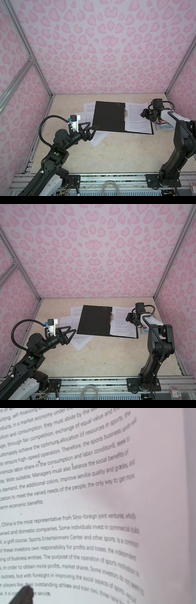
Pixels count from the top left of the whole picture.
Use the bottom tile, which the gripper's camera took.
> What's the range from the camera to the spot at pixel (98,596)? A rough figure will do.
6 inches
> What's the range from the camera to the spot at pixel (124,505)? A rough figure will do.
5 inches
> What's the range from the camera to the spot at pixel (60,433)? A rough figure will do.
6 inches
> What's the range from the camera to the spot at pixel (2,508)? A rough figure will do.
7 inches
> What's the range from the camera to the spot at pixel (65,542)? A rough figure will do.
6 inches
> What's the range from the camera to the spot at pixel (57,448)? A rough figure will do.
6 inches
